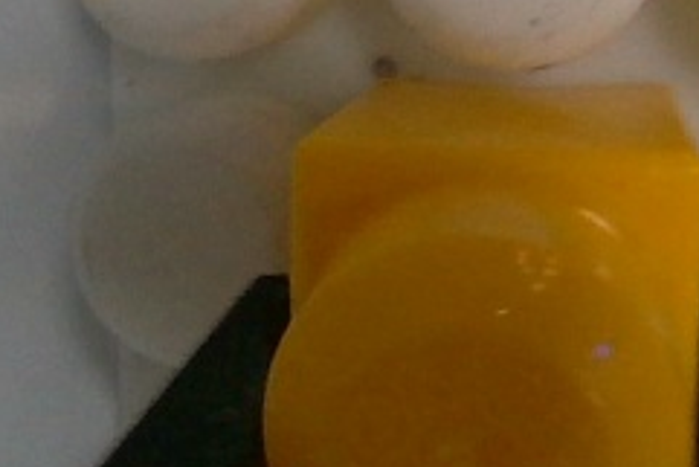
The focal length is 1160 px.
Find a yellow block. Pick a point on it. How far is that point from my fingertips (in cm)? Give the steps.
Where the fingertips would meet: pixel (475, 316), depth: about 10.2 cm
Yellow block: pixel (491, 398), depth: about 7.2 cm
Forward = object depth - fingertip depth = 7.2 - 10.2 = -3.0 cm
Right of the fingertips: about -0.2 cm
Down from the fingertips: about 0.0 cm
Straight-line distance = sqrt(forward^2 + right^2 + down^2) = sqrt((-3.0)^2 + (-0.2)^2 + 0.0^2) = 3.0 cm
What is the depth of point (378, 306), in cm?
7.3
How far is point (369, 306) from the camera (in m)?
0.07
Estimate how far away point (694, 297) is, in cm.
8.5
